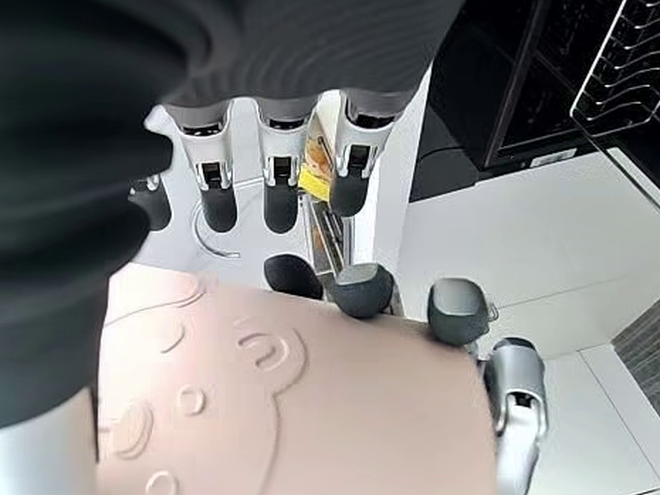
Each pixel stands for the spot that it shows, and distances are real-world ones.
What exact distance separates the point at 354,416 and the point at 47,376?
8.1 cm

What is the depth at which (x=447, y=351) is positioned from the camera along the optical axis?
153 millimetres

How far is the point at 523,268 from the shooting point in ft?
2.894

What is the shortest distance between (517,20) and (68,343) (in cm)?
48.3

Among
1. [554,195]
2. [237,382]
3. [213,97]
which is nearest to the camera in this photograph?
[213,97]

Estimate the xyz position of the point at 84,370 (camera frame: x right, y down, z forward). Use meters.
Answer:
(-0.039, 0.020, 0.066)

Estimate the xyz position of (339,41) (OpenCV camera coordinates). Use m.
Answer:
(0.001, -0.037, 0.085)

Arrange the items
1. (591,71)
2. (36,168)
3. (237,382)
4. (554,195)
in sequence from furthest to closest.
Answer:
(554,195)
(591,71)
(237,382)
(36,168)

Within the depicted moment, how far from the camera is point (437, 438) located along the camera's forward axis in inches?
4.62

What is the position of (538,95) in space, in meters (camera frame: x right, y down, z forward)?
(0.219, -0.161, 0.530)

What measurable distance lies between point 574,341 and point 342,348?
1.352 meters

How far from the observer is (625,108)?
0.576 m

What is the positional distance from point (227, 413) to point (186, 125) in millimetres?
83

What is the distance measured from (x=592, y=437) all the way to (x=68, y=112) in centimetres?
145.2

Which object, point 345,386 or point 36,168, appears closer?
point 36,168

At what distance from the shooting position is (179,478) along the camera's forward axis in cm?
10.5

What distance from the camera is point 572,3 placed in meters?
0.446

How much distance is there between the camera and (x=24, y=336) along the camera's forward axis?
0.181ft

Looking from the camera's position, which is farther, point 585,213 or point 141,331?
point 585,213

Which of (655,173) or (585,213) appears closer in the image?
(655,173)

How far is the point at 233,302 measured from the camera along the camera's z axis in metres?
0.144

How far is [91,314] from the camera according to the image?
0.063 meters

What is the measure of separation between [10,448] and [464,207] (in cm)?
66.4
